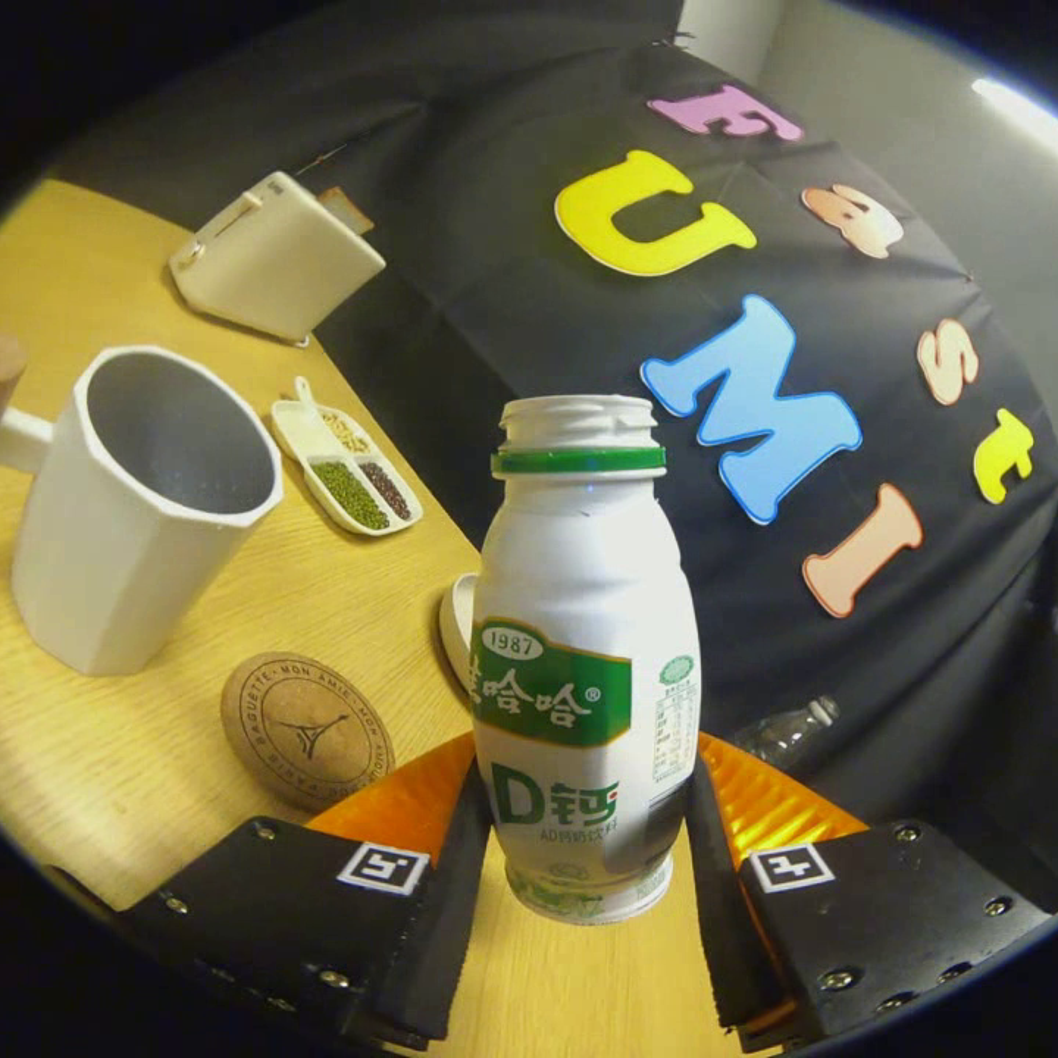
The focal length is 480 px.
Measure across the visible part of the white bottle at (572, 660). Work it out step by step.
Real size ~ 5.1 cm
Edge pixels: (471, 668), (698, 651)
Size in pixels = sqrt((698 - 471)**2 + (668 - 651)**2) = 228 px
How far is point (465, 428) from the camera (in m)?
0.764
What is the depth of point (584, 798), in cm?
9.6
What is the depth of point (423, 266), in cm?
70.5
